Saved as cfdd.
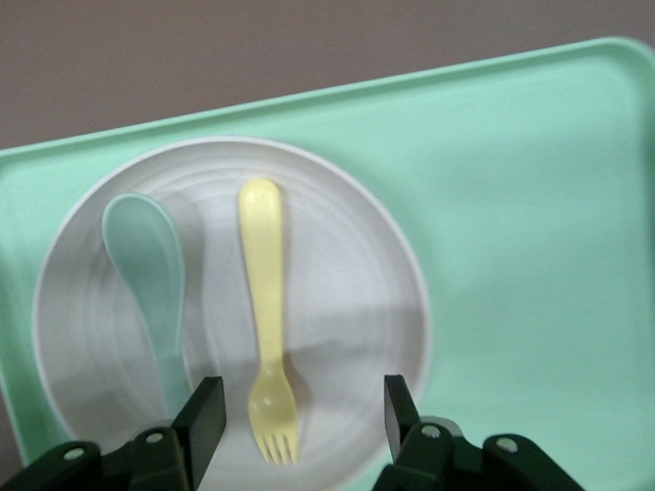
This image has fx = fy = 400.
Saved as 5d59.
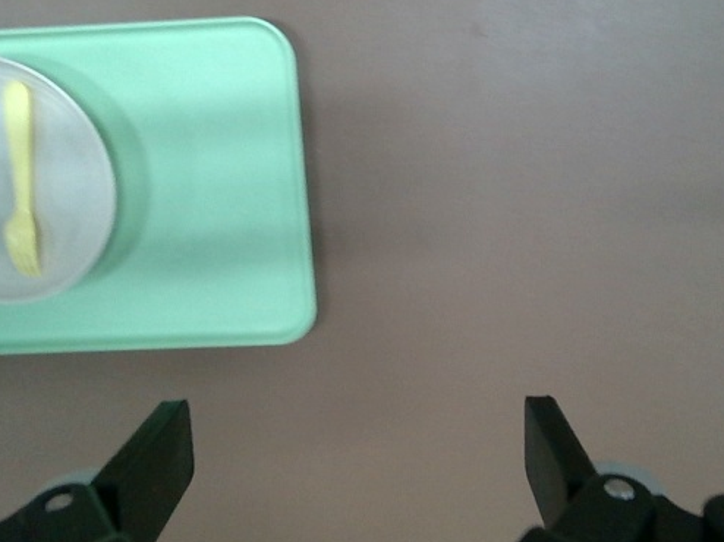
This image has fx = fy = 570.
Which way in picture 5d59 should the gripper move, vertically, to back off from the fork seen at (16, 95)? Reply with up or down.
down

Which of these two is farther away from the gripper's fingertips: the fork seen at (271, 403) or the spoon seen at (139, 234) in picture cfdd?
spoon

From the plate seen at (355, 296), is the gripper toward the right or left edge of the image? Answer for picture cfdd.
left

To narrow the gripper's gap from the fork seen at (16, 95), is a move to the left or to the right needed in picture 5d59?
left

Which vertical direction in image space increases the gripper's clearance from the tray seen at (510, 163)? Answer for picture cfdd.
down

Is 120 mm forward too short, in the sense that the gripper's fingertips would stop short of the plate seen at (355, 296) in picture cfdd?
Nope

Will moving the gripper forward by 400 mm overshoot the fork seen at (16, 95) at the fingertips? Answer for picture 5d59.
Yep

